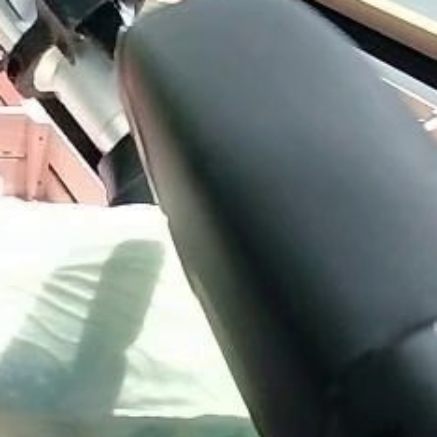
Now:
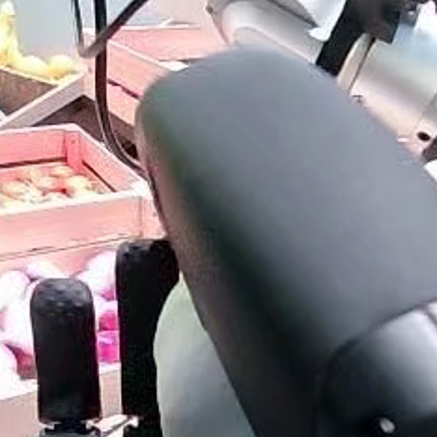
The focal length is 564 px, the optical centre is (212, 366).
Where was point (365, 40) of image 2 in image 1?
out of view
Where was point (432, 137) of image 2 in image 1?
hidden
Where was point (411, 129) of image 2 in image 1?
hidden
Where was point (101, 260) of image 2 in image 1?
out of view
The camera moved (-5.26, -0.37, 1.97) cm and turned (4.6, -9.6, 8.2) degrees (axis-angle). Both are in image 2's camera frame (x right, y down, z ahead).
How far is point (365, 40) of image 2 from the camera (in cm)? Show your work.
Same point in image 1: out of view, so can't triangulate
Depth ≈ 21.0 cm
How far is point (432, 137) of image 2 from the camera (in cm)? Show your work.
Same point in image 1: hidden, so can't triangulate
Depth ≈ 22.5 cm
